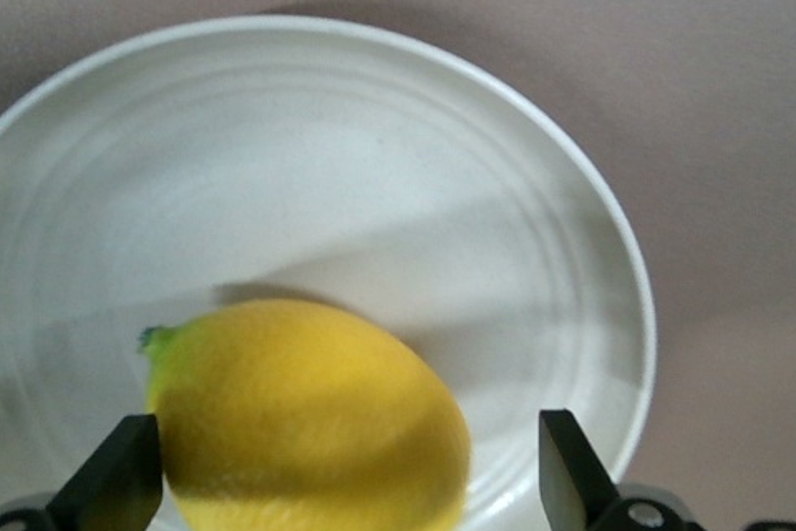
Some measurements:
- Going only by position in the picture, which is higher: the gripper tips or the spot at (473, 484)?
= the gripper tips
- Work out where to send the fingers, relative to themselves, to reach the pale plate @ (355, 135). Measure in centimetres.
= right: 0.1 / up: 7.2 / forward: 2.0
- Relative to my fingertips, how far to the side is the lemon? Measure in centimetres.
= left: 0.9
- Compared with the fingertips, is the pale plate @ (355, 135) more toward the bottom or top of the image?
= top
